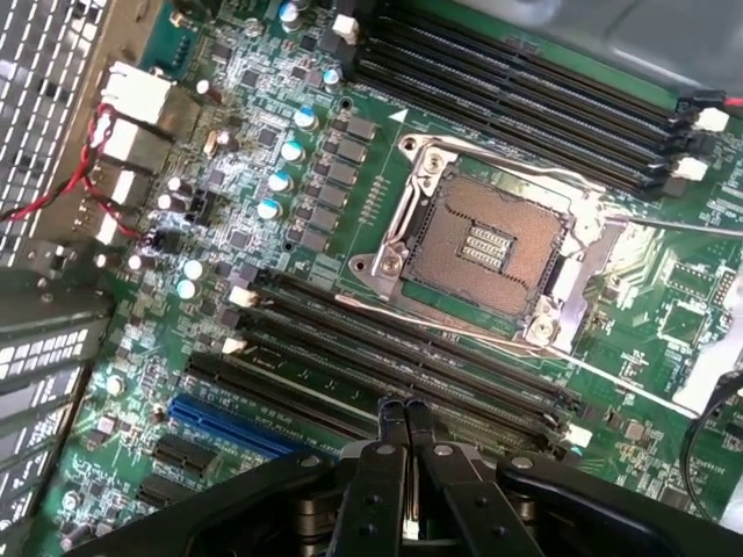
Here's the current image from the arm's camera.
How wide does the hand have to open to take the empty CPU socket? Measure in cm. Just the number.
5.7
